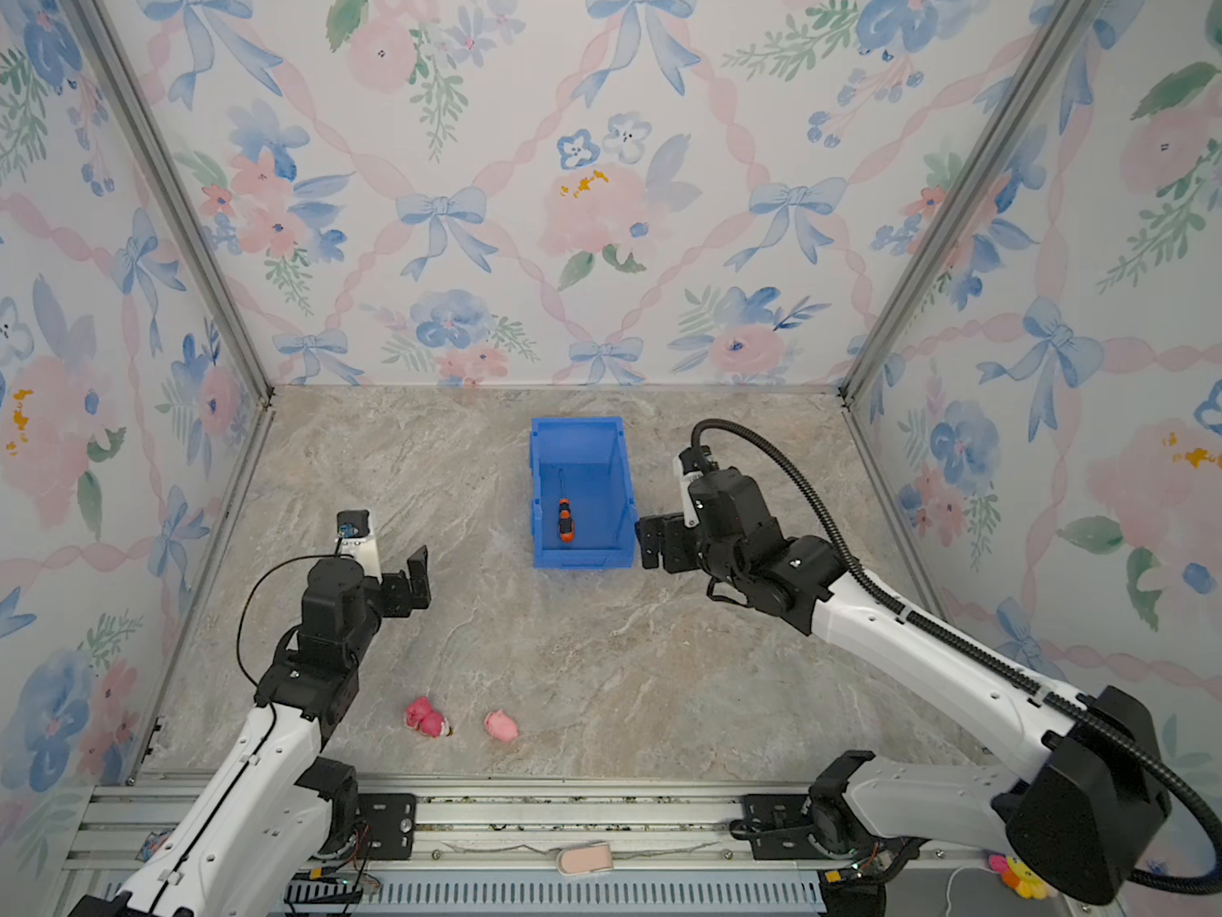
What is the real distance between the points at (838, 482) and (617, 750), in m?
0.614
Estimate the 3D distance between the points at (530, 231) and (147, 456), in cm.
67.5
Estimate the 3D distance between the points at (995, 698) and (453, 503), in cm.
77.3
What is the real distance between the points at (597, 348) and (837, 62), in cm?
56.2
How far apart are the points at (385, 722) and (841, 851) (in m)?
0.563
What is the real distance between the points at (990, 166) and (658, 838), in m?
1.015
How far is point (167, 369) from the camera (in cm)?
96.0
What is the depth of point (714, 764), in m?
0.806
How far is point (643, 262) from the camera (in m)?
1.044
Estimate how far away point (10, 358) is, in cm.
63.5
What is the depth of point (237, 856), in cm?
47.4
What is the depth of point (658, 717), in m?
0.841
